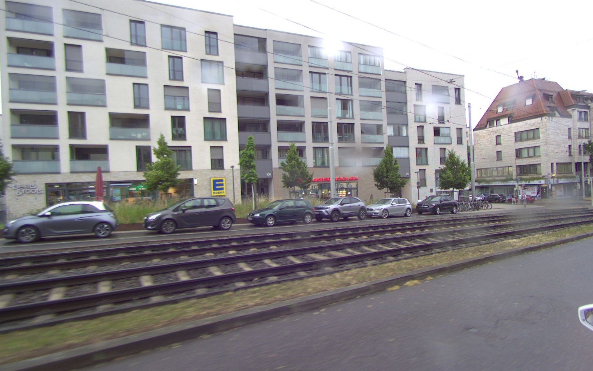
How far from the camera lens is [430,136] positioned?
43.1 meters

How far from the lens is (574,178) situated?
57.3 meters

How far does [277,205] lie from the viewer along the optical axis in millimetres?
16986

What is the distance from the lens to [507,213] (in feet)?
71.1

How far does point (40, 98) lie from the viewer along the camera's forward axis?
2584 cm

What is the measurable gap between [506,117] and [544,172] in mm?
13239

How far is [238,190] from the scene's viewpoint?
3243 cm

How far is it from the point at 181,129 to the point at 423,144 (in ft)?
104

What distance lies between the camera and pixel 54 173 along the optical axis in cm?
2621

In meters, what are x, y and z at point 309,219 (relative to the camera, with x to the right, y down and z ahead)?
(0.66, 1.83, 18.20)

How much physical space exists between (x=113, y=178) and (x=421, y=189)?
122ft

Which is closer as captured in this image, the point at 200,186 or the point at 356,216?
the point at 356,216

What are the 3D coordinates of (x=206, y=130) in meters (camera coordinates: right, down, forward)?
(-9.55, -5.70, 31.43)

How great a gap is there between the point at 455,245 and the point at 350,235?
3.62m

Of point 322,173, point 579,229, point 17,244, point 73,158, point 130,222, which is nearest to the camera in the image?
point 17,244

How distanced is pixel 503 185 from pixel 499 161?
5.14 m

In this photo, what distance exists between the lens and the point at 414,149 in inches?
1672

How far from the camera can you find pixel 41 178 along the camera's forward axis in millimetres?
25905

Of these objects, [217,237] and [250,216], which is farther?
[250,216]

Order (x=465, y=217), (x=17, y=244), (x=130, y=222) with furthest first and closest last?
(x=465, y=217) > (x=130, y=222) > (x=17, y=244)

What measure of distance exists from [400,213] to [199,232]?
16386mm

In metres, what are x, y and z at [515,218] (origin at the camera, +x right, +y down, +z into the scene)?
(13.40, 1.79, 18.77)

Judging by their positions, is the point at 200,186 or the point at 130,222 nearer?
the point at 130,222
